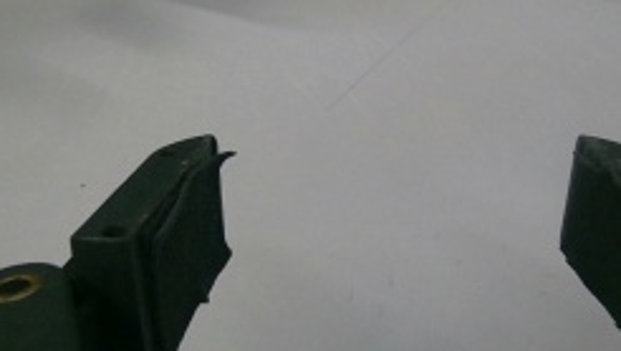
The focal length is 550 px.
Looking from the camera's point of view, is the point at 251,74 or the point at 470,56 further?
the point at 251,74

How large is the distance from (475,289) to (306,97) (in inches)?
4.86

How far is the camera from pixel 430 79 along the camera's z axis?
24.3 centimetres

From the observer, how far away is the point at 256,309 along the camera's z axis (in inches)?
6.80

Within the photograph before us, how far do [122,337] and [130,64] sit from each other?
0.835 ft

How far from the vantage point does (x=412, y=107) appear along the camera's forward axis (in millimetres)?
230

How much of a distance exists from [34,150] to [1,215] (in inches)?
1.62

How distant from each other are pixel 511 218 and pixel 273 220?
0.082 metres

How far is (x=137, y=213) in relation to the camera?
3.04 inches

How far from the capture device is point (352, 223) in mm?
191

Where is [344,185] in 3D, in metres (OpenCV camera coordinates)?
(0.013, 0.004, 0.205)

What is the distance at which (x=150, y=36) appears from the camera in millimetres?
326

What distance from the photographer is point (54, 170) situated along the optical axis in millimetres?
246

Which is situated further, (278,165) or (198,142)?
(278,165)

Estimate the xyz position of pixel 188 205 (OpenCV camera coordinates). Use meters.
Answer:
(-0.019, 0.005, 0.086)

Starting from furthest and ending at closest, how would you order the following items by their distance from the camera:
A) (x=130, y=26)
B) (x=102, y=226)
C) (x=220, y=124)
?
(x=130, y=26)
(x=220, y=124)
(x=102, y=226)

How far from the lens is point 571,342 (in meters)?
0.144

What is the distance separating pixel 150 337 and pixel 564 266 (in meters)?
0.129

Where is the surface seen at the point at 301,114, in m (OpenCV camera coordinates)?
(-0.003, -0.027, 0.241)

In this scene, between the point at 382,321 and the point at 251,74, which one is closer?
the point at 382,321

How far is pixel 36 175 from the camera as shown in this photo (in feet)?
0.807

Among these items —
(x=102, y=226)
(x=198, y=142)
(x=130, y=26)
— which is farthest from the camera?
(x=130, y=26)
